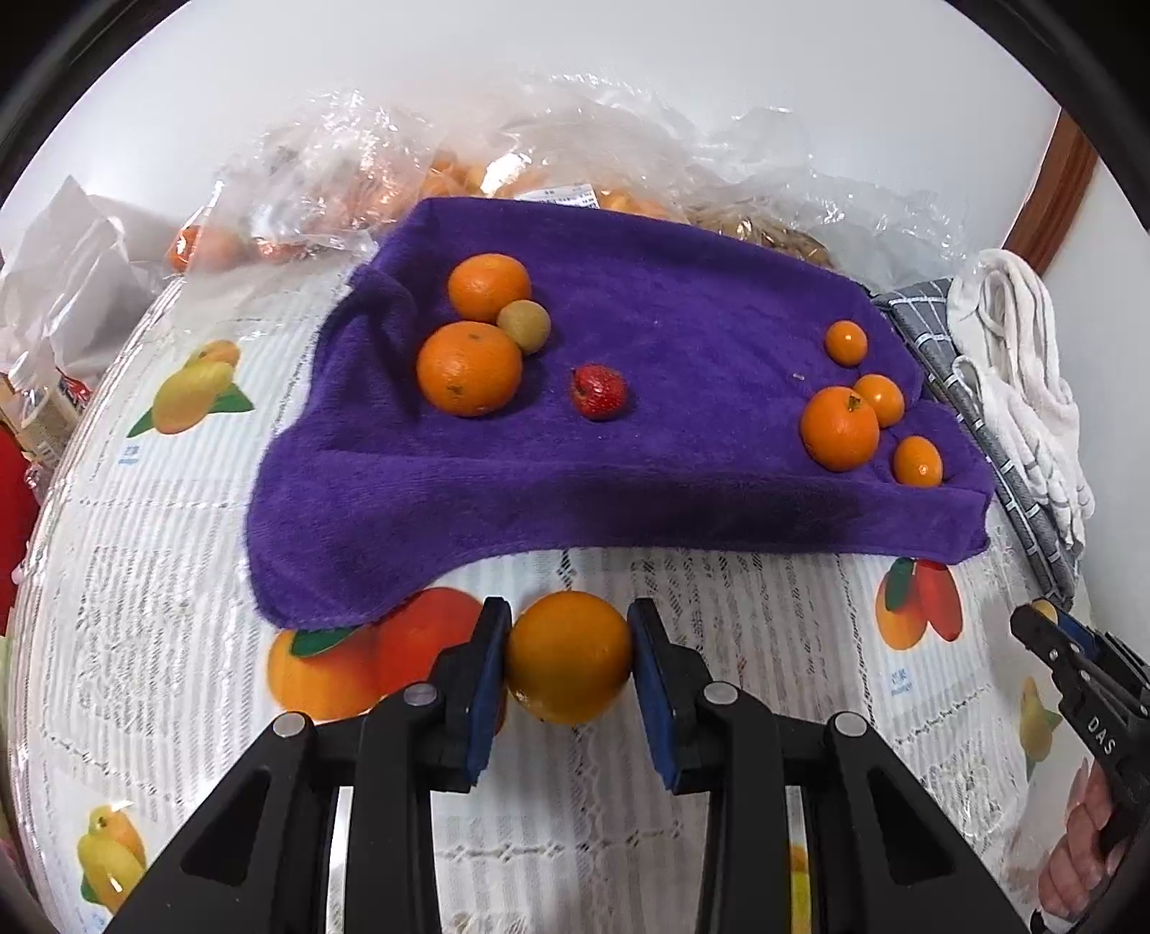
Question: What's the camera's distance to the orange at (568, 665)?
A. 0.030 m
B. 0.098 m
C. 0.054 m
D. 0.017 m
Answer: B

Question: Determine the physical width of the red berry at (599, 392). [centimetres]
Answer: 2.4 cm.

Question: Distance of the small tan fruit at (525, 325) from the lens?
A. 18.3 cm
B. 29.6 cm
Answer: A

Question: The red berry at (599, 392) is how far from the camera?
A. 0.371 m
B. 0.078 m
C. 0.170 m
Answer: C

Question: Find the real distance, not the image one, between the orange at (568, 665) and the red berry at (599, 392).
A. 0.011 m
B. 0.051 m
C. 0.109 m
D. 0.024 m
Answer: C

